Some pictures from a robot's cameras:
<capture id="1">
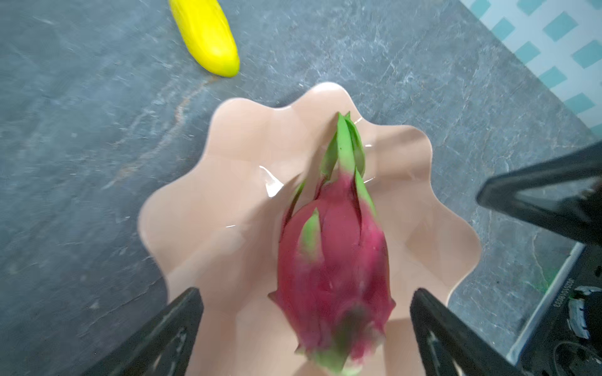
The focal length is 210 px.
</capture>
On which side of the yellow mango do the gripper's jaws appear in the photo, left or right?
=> right
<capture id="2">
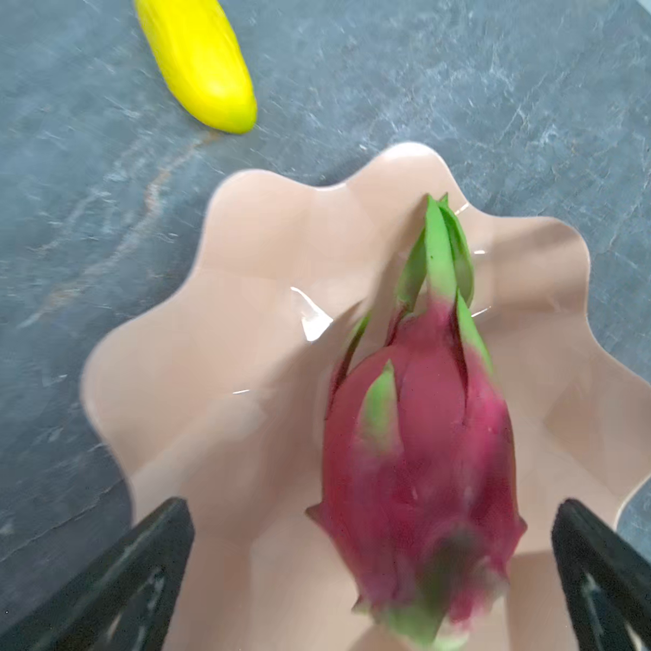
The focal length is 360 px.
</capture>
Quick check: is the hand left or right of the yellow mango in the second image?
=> right
